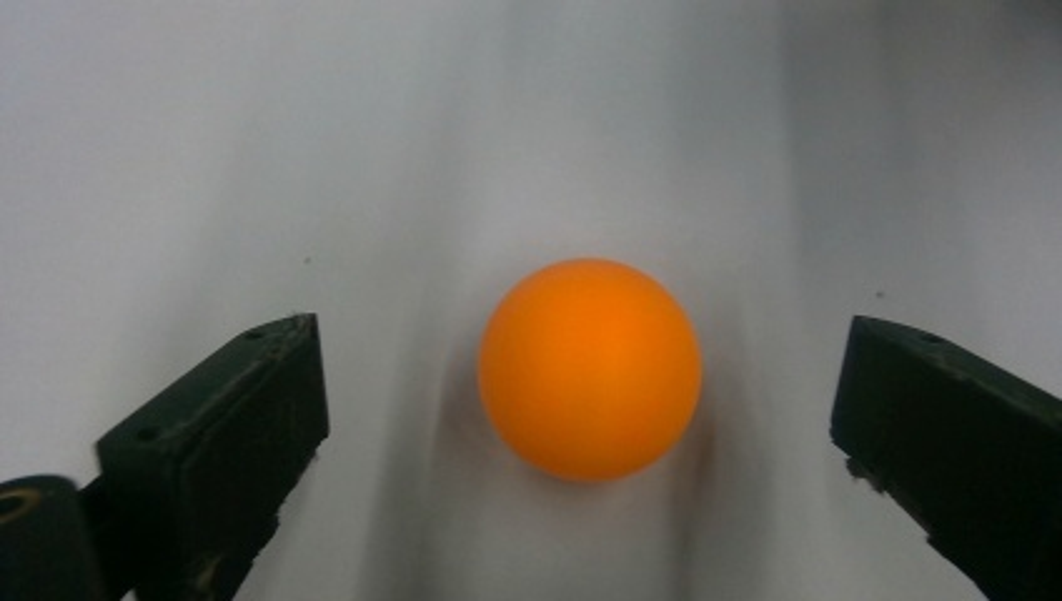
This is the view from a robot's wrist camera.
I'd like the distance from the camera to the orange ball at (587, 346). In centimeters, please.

8.1 centimeters.

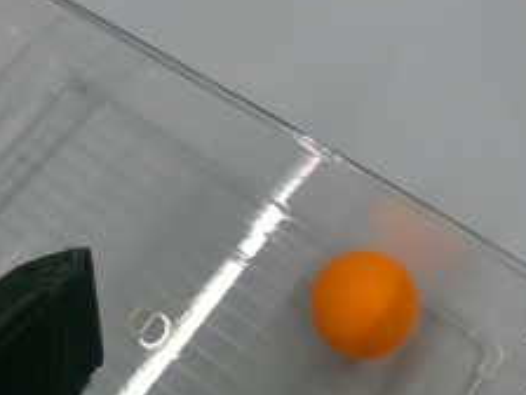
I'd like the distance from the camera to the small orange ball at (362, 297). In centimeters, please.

17.4 centimeters.

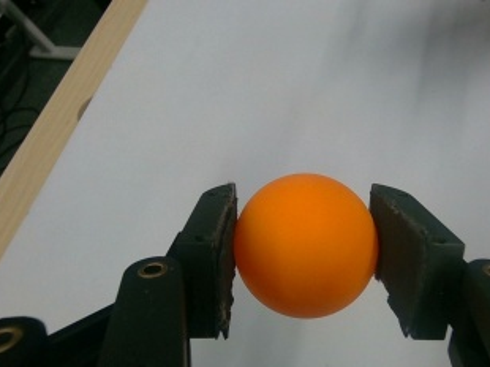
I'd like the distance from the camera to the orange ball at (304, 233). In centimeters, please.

7.2 centimeters.

